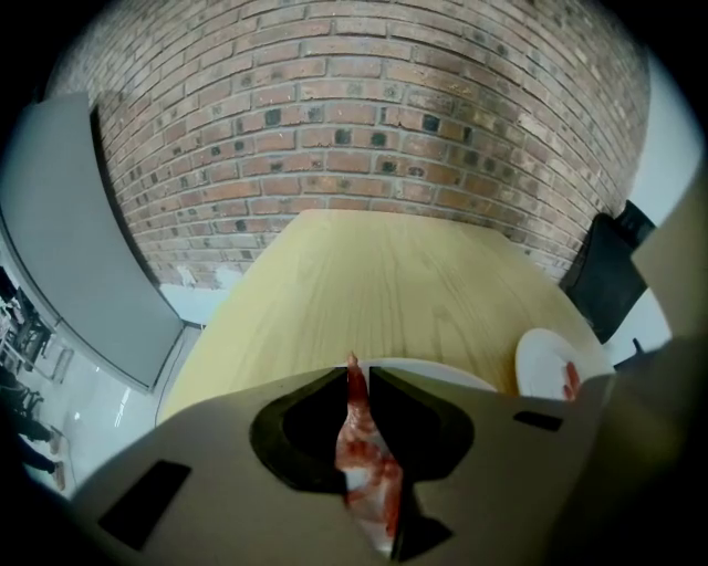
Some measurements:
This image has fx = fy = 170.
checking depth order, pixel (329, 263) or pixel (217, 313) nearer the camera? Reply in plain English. Pixel (217, 313) is closer to the camera.
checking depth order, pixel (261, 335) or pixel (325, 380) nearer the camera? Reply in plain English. Pixel (325, 380) is closer to the camera.
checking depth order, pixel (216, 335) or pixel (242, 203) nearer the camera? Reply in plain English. Pixel (216, 335) is closer to the camera.
